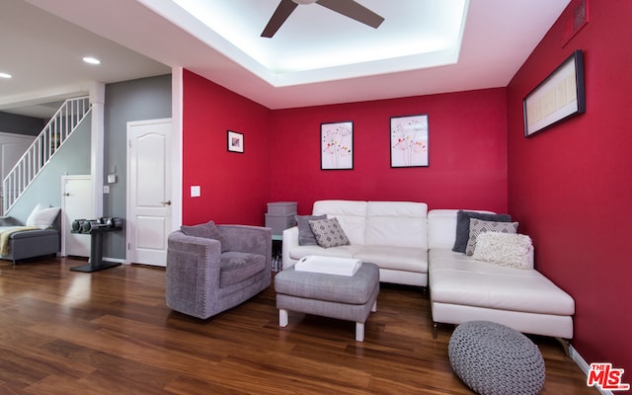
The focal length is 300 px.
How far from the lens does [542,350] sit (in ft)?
6.95

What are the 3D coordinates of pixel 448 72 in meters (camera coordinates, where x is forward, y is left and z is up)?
(3.39, -1.51, 1.42)

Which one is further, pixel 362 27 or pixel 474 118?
pixel 474 118

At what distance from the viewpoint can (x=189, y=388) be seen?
170 centimetres

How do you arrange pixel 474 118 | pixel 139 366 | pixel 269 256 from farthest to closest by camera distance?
pixel 474 118 → pixel 269 256 → pixel 139 366

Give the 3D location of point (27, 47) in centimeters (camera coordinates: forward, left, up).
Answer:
(359, 347, 180)

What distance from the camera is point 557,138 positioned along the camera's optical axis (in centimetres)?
234

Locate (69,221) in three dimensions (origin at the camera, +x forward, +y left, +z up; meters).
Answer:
(4.87, 4.02, -0.40)

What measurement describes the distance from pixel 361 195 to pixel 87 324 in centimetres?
352

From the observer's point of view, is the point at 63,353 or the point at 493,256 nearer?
the point at 63,353

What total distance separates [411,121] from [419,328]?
9.31ft

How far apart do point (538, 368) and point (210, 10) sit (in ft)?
11.6

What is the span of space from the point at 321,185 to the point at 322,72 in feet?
5.72

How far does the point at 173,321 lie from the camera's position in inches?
101

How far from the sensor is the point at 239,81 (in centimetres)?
374

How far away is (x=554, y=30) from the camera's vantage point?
2.38 metres

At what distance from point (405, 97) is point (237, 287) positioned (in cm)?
339

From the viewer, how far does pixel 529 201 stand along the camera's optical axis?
2.97m

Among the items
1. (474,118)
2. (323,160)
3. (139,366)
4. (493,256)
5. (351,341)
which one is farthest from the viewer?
(323,160)

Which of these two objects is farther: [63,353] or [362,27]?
[362,27]

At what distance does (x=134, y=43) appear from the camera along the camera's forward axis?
275cm

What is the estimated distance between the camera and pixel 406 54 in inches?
138

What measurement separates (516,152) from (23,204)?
25.4ft
